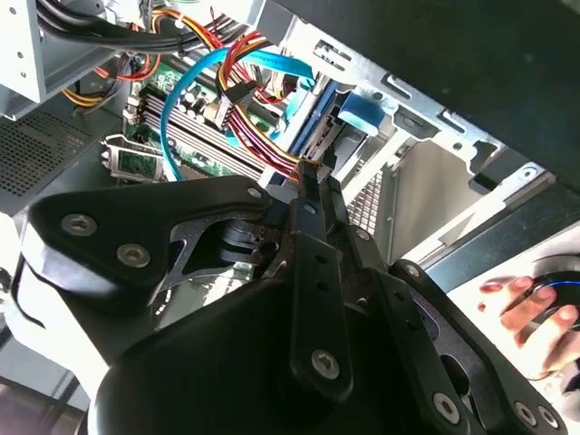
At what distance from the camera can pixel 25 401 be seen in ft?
4.511

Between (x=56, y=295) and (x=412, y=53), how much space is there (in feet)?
0.356

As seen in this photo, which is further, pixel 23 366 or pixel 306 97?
pixel 23 366

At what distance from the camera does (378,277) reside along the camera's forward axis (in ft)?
0.319

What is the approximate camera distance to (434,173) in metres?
0.251

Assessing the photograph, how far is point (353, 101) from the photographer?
0.135 m

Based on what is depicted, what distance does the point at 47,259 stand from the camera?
6.6 cm

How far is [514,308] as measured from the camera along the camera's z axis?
0.367 meters

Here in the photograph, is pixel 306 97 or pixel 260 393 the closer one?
pixel 260 393

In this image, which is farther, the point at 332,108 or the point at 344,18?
the point at 332,108

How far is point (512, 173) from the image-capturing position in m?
0.129

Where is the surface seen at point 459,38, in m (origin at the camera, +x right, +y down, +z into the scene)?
(0.048, -0.049, 0.099)

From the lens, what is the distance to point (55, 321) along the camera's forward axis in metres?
0.070

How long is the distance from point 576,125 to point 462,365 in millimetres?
79

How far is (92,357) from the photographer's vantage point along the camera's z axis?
0.208 ft

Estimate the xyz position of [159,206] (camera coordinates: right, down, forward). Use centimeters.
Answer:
(-3.2, -0.2, 8.8)

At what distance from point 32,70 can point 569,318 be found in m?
0.455

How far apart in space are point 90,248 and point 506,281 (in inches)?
16.96

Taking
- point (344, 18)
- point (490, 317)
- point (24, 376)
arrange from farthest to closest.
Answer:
point (24, 376)
point (490, 317)
point (344, 18)

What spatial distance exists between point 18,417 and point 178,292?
1.412 meters

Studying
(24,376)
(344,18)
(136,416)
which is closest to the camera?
(136,416)

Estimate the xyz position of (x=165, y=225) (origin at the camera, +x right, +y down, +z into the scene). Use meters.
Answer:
(-0.029, 0.002, 0.083)

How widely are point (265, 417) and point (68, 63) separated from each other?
0.891ft
